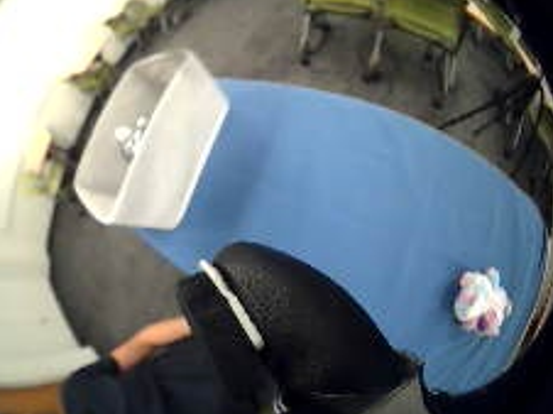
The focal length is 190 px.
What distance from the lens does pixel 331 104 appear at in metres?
0.366

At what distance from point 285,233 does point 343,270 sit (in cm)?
11.8

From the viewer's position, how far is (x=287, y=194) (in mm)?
352

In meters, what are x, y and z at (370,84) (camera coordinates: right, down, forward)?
(0.700, -0.766, 1.114)

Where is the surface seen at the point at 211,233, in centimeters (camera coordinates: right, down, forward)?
(-12.3, 5.6, 35.9)

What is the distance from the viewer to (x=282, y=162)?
36.2 centimetres

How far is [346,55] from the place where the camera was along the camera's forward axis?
1.168 metres

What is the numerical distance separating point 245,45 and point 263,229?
1743mm

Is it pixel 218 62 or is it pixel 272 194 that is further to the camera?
pixel 218 62

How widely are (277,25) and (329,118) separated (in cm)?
173.5

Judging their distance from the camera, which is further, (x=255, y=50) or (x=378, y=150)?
(x=255, y=50)

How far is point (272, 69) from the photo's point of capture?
1225 millimetres

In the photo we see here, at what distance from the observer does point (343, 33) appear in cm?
120.2

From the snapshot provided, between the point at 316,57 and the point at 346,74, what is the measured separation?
270 millimetres

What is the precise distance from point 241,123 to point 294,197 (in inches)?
7.77

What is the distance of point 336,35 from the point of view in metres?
1.207

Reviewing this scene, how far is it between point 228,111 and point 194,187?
197mm

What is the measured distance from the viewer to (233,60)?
1.293 meters

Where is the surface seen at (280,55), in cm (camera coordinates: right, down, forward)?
(11.8, -117.0, 123.8)

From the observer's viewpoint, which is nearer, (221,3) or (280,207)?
(280,207)

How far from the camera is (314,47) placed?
1.209 meters
